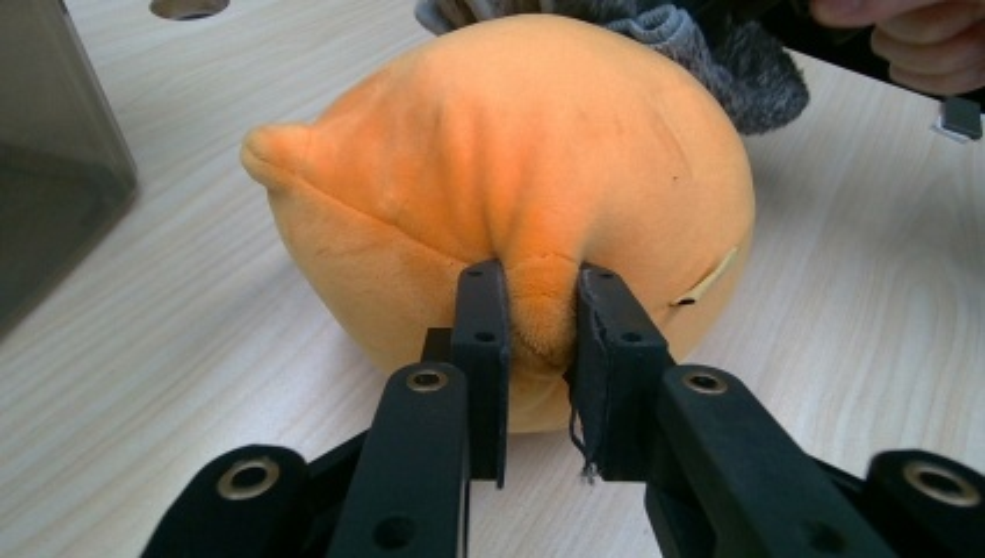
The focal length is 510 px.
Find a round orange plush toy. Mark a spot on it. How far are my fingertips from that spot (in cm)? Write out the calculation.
Where the fingertips would meet: at (535, 312), depth ≈ 11.4 cm
Round orange plush toy: at (512, 175), depth ≈ 10.3 cm
Forward = object depth - fingertip depth = 10.3 - 11.4 = -1.1 cm
Right of the fingertips ≈ -0.6 cm
Down from the fingertips ≈ -2.8 cm
Total distance = sqrt(forward^2 + right^2 + down^2) = sqrt((-1.1)^2 + (-0.6)^2 + (-2.8)^2) = 3.1 cm
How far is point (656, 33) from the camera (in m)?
0.182
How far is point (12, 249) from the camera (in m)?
0.176
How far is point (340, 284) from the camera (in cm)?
12.4
